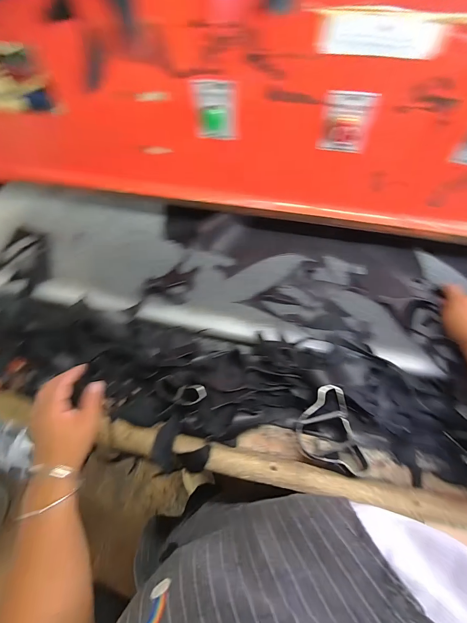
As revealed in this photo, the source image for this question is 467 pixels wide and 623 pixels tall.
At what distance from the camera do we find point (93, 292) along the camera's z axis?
0.603 meters

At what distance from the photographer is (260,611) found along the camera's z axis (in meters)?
0.188

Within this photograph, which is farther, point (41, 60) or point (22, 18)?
point (41, 60)

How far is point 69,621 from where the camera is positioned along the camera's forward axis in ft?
0.978

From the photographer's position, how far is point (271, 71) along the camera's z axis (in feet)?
1.451

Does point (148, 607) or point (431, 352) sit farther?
point (431, 352)

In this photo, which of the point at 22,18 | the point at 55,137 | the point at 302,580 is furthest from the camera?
the point at 55,137

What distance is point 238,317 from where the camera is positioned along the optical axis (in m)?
0.571

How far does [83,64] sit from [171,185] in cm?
24.3

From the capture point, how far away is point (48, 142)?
0.611 meters

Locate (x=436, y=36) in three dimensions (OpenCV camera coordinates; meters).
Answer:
(0.251, -0.341, 0.366)

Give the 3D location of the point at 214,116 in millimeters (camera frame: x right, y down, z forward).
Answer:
(-31, -320, 485)

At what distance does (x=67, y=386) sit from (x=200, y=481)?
3.139 feet

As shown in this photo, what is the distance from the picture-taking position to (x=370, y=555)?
209mm

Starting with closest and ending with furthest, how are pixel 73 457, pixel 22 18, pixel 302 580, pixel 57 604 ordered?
pixel 302 580
pixel 57 604
pixel 73 457
pixel 22 18

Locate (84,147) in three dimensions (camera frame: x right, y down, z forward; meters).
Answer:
(-0.299, -0.330, 0.595)

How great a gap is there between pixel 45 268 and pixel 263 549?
652 millimetres

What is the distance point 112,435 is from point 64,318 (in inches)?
9.96

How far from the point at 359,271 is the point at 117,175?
54.4 centimetres

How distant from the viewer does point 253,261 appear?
0.652 meters

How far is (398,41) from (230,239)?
392 millimetres

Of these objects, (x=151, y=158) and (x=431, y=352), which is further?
(x=151, y=158)

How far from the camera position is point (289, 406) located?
0.555 m
